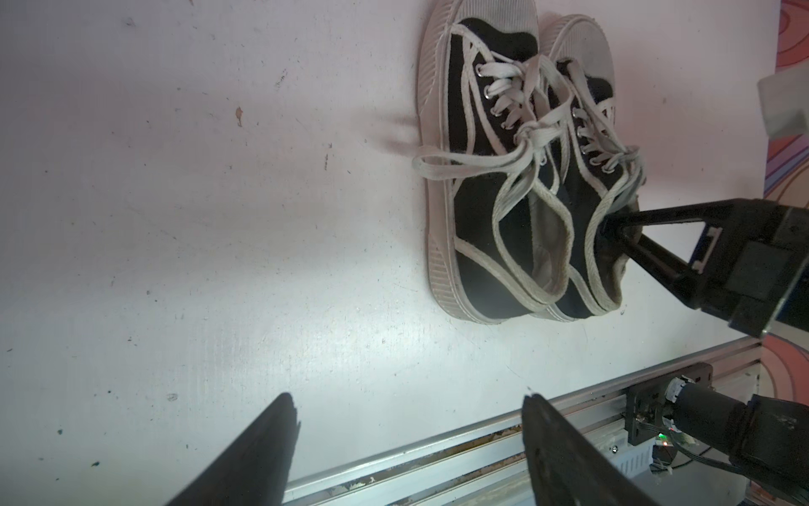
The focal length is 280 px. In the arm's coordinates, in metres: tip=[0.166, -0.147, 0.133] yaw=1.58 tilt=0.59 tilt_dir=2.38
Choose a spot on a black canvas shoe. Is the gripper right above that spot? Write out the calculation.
Black canvas shoe: pixel (501, 254)
Going straight down, the gripper lands at: (334, 314)
Error right in the image ≈ 0.088 m
Error up in the image ≈ 0.043 m
Image right, in the arm's axes = (cos(yaw), sin(yaw)) = (cos(1.58), sin(1.58)) = (-0.009, 1.000)
Image up, in the arm's axes = (-sin(yaw), cos(yaw)) = (-1.000, -0.009)
Move = error right × image right + error up × image up = 0.088 × (-0.009, 1.000) + 0.043 × (-1.000, -0.009) = (-0.044, 0.088) m
Goal = tip + move = (0.166, -0.147) + (-0.044, 0.088) = (0.122, -0.059) m
Length of the move = √((-0.044)² + 0.088²) = 0.098 m
Lined up (within 0.02 m)? 0.098 ≥ 0.02, so no
